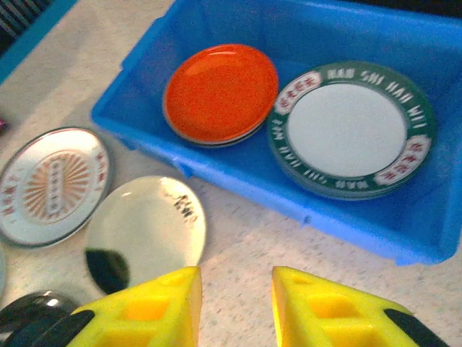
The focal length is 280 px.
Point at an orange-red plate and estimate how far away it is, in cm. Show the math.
Position in the image: (220, 93)
Endpoints: (163, 94), (276, 94)
Size in the image = 276 - 163 = 113 px
True size: about 15.2 cm
Depth = focal length * true size / size in the image = 280 * 15.2 / 113 = 37.7 cm
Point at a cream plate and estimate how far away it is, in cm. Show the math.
Position in the image: (145, 228)
Endpoints: (85, 248), (203, 210)
Size in the image = sqrt((203 - 85)^2 + (248 - 210)^2) = 124 px
True size: about 15.1 cm
Depth = focal length * true size / size in the image = 280 * 15.1 / 124 = 34.1 cm
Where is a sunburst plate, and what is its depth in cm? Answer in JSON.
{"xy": [53, 185], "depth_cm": 39.6}
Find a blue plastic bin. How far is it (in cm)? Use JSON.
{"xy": [238, 184], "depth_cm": 25.4}
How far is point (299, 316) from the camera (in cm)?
6.0
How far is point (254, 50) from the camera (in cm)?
37.4
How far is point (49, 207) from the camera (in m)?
0.382
